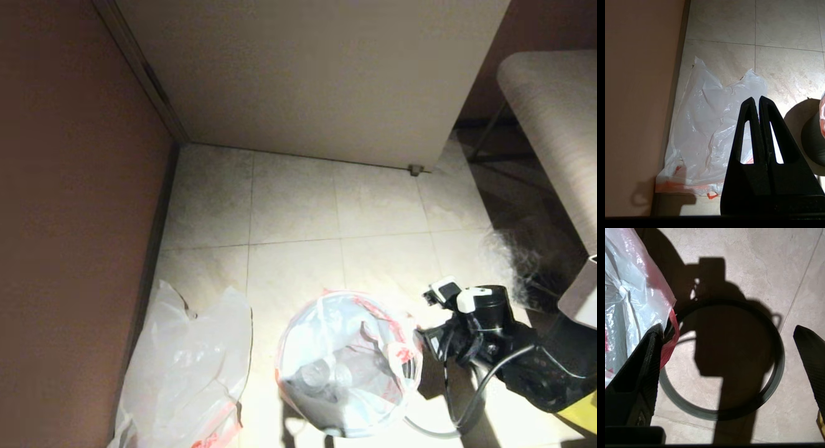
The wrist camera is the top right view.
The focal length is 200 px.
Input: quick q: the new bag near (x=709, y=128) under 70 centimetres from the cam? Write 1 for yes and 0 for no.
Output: 1
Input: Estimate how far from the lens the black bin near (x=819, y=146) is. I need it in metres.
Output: 0.588 metres
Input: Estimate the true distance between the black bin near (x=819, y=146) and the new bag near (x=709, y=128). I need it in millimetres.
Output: 347 millimetres
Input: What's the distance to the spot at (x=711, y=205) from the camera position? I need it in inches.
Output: 25.2 inches
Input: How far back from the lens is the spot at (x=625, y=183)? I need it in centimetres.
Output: 39.2 centimetres
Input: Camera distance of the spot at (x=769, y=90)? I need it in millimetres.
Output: 776 millimetres
